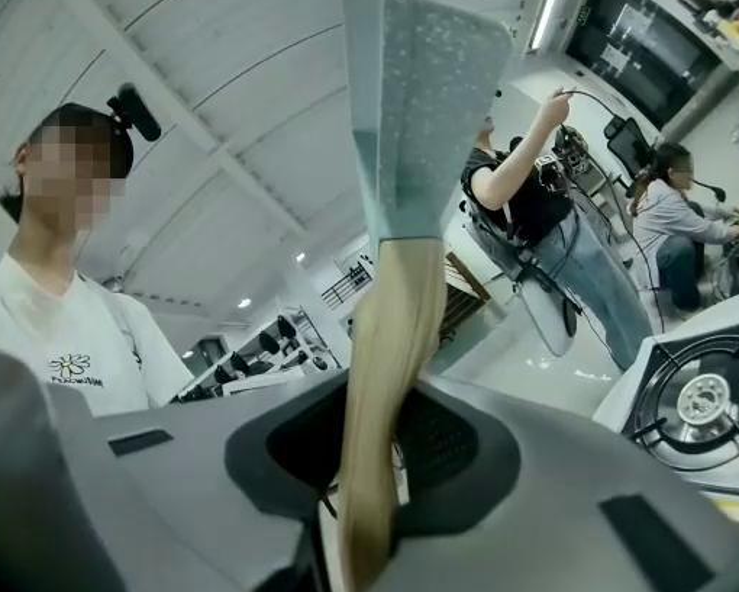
At what distance from the camera does the point at (538,240) appear? In cm, please. 62
At what distance from the camera does the point at (280,161) appear? In cm, please. 167
At what distance from the camera does the point at (261,142) appear? In cm, please. 141
At what distance from the camera does the point at (277,198) appear? In cm, please. 203
At what distance from the camera does the point at (297,199) appear? In cm, please. 222
